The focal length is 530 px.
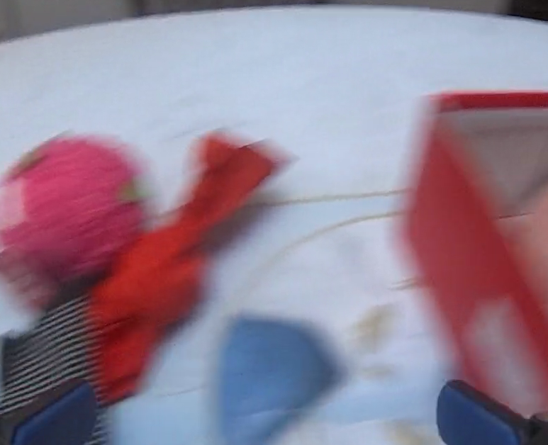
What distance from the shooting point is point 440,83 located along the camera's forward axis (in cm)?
43.8

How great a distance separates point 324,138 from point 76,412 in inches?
11.83

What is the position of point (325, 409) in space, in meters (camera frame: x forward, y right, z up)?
(0.243, 0.025, -0.091)

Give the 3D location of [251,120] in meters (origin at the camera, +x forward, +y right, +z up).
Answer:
(0.398, -0.017, 0.079)

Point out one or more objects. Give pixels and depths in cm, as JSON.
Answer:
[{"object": "pink fuzzy ball", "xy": [66, 212], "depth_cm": 24.4}, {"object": "striped black comb", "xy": [48, 351], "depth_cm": 22.4}, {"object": "box", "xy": [481, 266], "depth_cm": 21.2}, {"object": "red cloth", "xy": [169, 266], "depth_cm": 25.6}]

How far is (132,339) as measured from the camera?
249 millimetres

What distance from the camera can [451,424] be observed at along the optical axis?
0.402ft

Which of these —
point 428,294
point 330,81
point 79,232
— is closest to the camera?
point 79,232

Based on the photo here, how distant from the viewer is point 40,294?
0.257 meters

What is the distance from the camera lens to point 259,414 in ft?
0.794

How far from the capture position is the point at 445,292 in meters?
0.255

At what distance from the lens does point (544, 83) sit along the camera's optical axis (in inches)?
17.65

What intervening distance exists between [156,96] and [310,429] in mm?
301

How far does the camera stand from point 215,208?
0.293 metres

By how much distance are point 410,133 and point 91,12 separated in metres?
0.963

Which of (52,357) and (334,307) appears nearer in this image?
(52,357)

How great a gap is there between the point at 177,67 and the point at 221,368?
29.6 cm

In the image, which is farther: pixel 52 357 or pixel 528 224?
pixel 528 224
